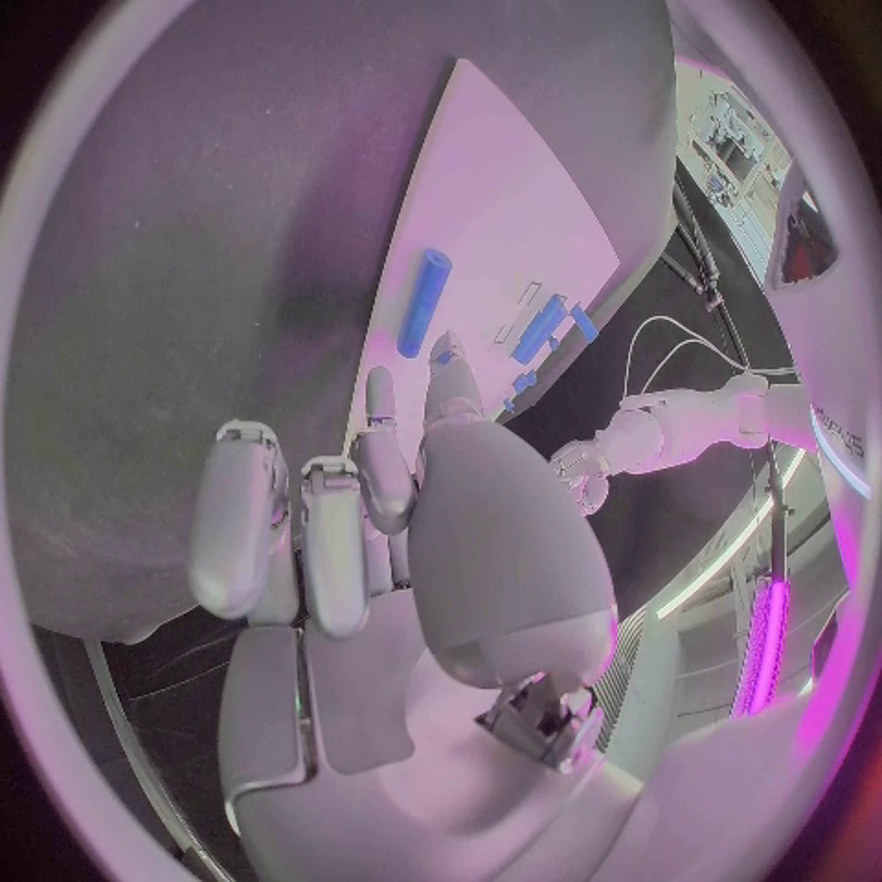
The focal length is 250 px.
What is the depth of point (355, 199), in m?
0.070
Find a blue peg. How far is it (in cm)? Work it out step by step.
Location: (425, 304)
Edge pixels: (405, 357), (440, 253)
Apparent span = √((440 − 405)² + (357 − 253)²) = 110 px
Real span ≈ 4.8 cm
Distance from the camera = focal length × real span / apparent span = 250 × 4.8 / 110 = 10.9 cm
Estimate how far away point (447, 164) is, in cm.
7.4
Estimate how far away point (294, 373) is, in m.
0.113
